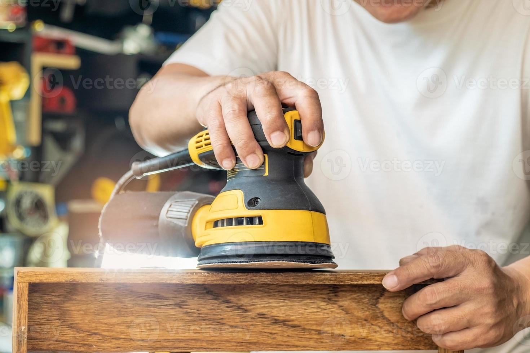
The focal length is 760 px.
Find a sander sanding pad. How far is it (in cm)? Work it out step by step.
Position in the image: (269, 265)
Edge pixels: (197, 266), (336, 265)
Size in the image = sqrt((336 - 197)**2 + (266 - 265)**2) = 139 px
Actual size ~ 12.5 cm
Distance = focal length * actual size / size in the image = 760 * 12.5 / 139 = 68.3 cm
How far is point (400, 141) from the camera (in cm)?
100.6
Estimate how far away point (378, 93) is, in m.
1.019
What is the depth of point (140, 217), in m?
0.835
